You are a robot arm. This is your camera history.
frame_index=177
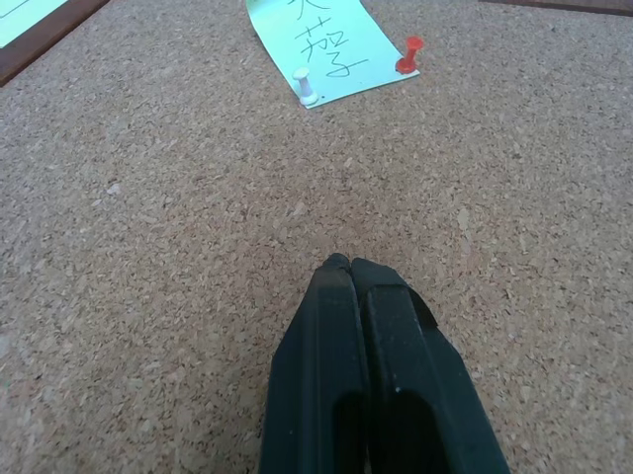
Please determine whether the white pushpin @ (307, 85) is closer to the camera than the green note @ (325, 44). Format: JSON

{"value": true}

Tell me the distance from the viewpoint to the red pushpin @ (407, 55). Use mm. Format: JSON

{"value_mm": 162}

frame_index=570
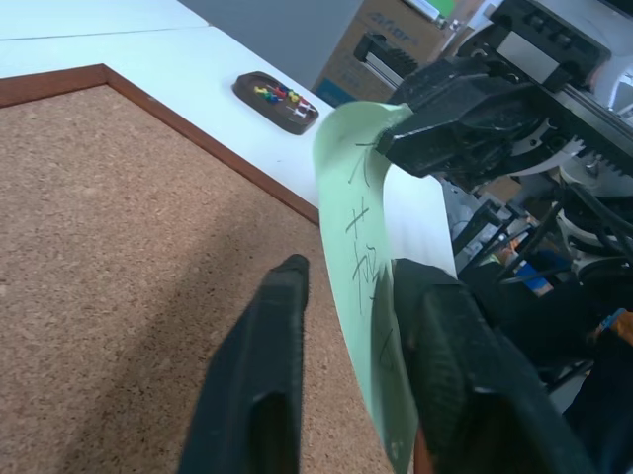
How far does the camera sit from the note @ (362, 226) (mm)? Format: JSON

{"value_mm": 92}

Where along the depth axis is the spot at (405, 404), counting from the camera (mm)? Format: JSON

{"value_mm": 92}

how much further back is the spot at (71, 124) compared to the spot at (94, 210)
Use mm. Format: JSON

{"value_mm": 32}

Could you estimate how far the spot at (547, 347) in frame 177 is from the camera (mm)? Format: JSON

{"value_mm": 94}

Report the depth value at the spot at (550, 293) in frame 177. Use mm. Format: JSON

{"value_mm": 102}

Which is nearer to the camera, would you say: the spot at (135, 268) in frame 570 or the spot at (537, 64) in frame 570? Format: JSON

{"value": "spot at (537, 64) in frame 570"}

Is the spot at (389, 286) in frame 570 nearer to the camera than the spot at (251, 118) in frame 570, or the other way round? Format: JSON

{"value": "spot at (389, 286) in frame 570"}

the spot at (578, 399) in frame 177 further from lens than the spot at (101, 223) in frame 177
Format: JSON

{"value": false}

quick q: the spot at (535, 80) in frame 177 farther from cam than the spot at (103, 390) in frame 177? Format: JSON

{"value": true}

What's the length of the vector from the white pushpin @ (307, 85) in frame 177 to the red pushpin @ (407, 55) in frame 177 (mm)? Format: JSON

{"value_mm": 49}

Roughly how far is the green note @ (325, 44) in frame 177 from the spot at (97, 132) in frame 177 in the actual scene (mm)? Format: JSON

{"value_mm": 101}

